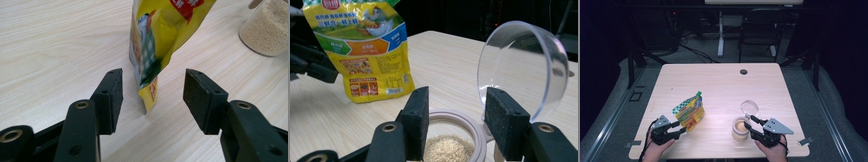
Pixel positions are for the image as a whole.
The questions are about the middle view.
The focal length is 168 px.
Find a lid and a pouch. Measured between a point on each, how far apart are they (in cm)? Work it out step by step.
Lid: at (523, 66), depth ≈ 13.9 cm
Pouch: at (365, 50), depth ≈ 28.3 cm
Offset across the image ≈ 20.4 cm
Depth offset = 28.3 - 13.9 = 14.4 cm
Distance = sqrt(offset across the image^2 + depth offset^2) = sqrt(20.4^2 + 14.4^2) = 25.0 cm
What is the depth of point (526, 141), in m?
0.073
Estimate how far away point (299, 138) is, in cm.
26.9
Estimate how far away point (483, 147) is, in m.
0.139
